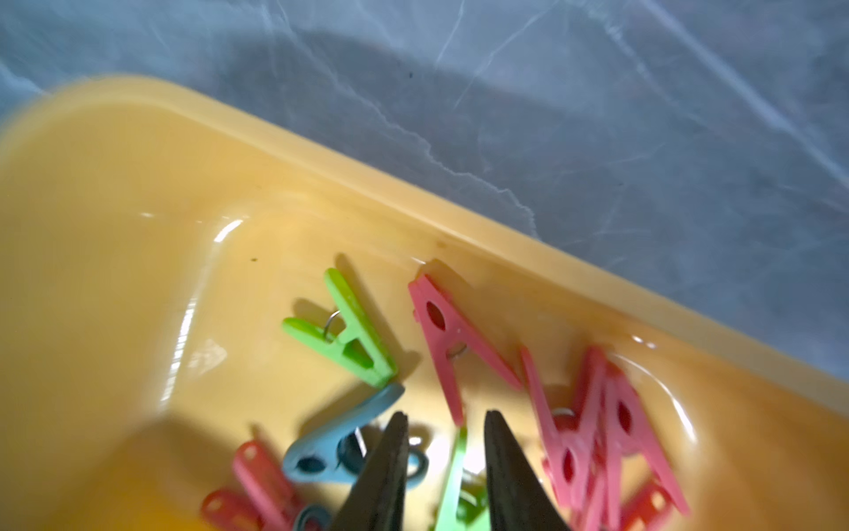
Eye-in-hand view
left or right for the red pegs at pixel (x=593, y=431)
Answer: right
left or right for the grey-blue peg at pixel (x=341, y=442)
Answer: left
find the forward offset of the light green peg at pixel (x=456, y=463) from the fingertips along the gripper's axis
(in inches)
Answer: 0.5 inches
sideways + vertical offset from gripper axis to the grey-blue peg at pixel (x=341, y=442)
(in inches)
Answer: left: 1.6 inches, down: 1.1 inches
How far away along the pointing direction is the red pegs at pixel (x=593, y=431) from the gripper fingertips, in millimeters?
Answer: 9 millimeters
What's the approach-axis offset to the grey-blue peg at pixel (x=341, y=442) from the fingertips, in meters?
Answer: 0.014 meters
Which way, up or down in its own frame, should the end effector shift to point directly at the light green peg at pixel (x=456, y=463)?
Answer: down
